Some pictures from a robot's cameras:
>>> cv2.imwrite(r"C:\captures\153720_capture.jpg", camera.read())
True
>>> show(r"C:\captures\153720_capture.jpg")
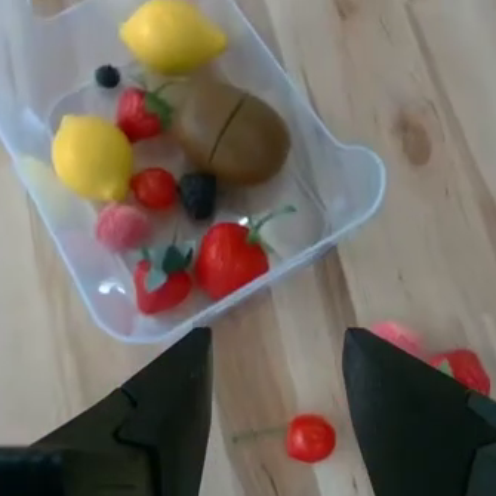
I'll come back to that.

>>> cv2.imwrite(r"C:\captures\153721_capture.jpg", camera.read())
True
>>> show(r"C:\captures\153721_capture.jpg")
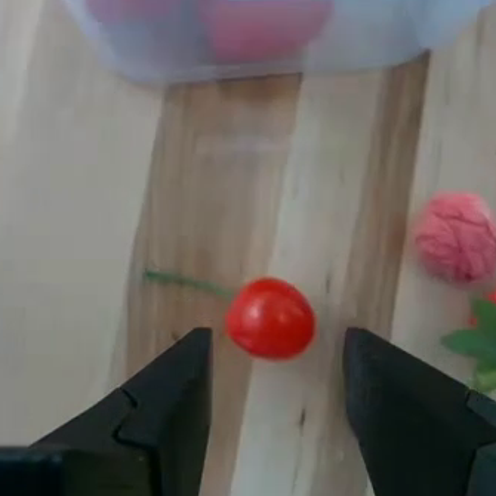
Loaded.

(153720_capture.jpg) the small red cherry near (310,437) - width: 2.4 cm
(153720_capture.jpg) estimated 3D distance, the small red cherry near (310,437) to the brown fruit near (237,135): 15.6 cm
